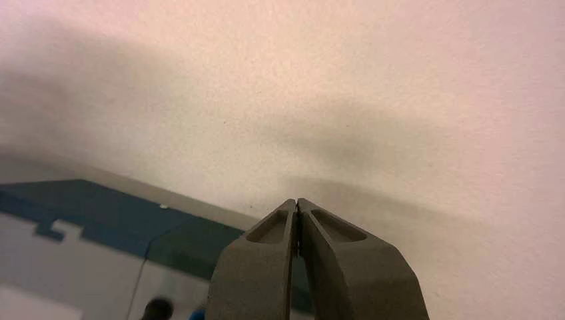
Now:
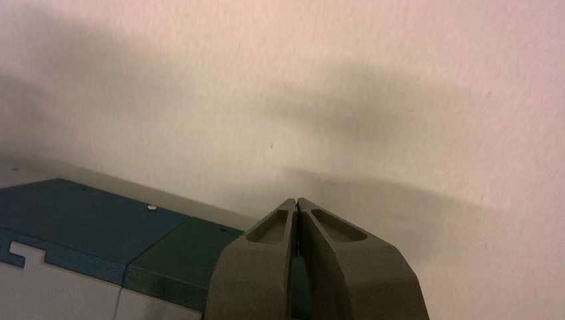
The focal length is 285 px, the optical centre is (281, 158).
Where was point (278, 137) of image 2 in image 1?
[253, 204]
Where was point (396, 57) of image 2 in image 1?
[346, 140]
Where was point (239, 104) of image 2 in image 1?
[222, 177]
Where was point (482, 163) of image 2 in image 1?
[420, 225]
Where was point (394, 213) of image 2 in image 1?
hidden
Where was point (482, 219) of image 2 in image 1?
[424, 272]
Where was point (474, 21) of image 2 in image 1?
[405, 113]
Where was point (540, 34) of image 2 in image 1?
[454, 124]
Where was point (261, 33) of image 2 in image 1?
[240, 121]
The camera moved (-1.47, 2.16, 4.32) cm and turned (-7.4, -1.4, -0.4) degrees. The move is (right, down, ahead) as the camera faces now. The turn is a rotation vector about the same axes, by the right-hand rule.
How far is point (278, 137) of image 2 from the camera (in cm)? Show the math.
Same point in image 1: (253, 204)
Lens distortion: small
Without the rotation = (253, 204) rotated by (7.4, 1.4, 0.4) degrees = (260, 167)
Parallax in y = 167 - 137 = 30 px
Pixels from centre = 167 - 158 = 9 px
Depth = (focal length * move down - pixels from centre * move ahead) / parallax = (285 * 2.16 - 9 * 4.32) / 30 = (615.6 - 38.88) / 30 = 576.72 / 30 = 19.2 cm
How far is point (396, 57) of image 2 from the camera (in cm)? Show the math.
Same point in image 1: (346, 140)
Lens distortion: small
Without the rotation = (346, 140) rotated by (7.4, 1.4, 0.4) degrees = (355, 103)
Parallax in y = 103 - 57 = 46 px
Pixels from centre = 103 - 158 = -55 px
Depth = (focal length * move down - pixels from centre * move ahead) / parallax = (285 * 2.16 - (-55) * 4.32) / 46 = (615.6 - (-237.6)) / 46 = 853.2 / 46 = 18.5 cm
